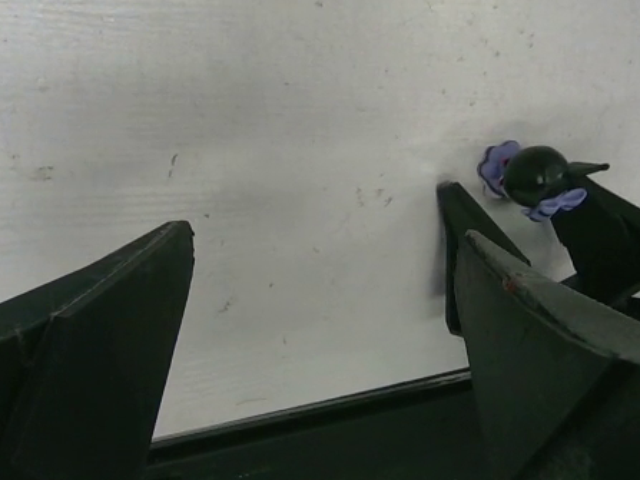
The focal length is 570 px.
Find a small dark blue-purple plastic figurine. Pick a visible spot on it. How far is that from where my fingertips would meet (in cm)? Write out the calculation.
Where the fingertips would meet: pixel (321, 240), depth: about 14.9 cm
Small dark blue-purple plastic figurine: pixel (533, 175), depth: about 28.6 cm
Ahead = object depth - fingertip depth = 28.6 - 14.9 = 13.7 cm
Right of the fingertips: about 10.3 cm
Down from the fingertips: about -1.7 cm
Distance = sqrt(ahead^2 + right^2 + down^2) = sqrt(13.7^2 + 10.3^2 + (-1.7)^2) = 17.2 cm
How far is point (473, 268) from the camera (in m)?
0.13
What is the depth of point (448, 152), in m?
0.31
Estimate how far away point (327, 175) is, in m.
0.28
